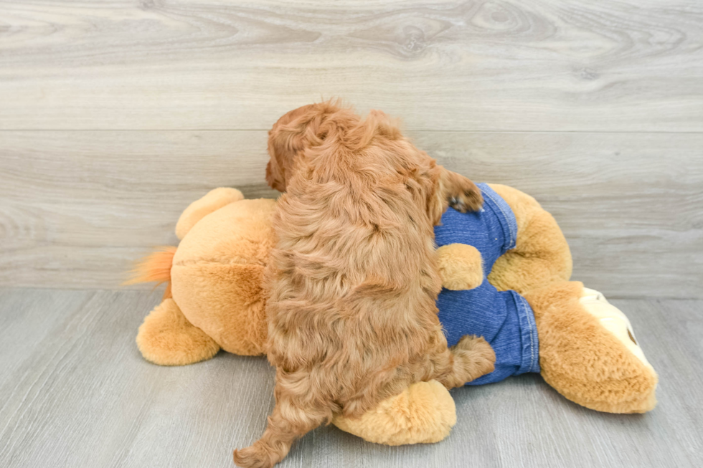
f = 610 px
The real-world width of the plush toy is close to 0.271 metres.
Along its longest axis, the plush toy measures 0.500 metres.
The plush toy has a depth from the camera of 0.591 metres.
